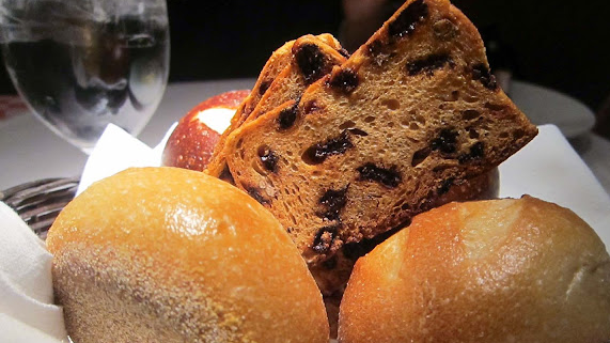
- What's the extra depth of the white dish in background located at (x=552, y=108) beyond the spot at pixel (x=140, y=328)? (Unit: metres)
- 0.302 metres
- I'm trying to tell which is farther from the camera, the raisin bread slice located at (x=381, y=130) or the white bread roll located at (x=475, y=308).
- the raisin bread slice
- From where this photo was taken, how far away is the spot at pixel (x=535, y=310)? (Unit: metres)
- 0.259 metres
- Quick one: depth of the spot at pixel (x=141, y=214)? (Unit: metres)
- 0.258 metres
